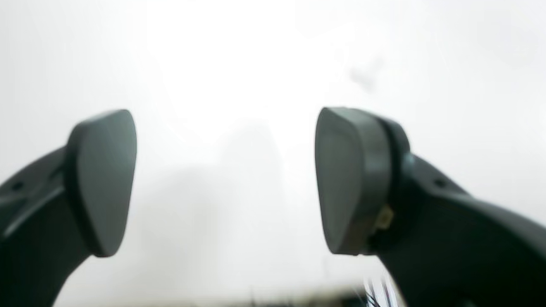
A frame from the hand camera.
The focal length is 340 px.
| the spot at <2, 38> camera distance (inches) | 6.6 |
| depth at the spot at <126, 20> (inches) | 6.5 |
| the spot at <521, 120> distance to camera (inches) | 6.1 |
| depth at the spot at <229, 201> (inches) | 6.1 |
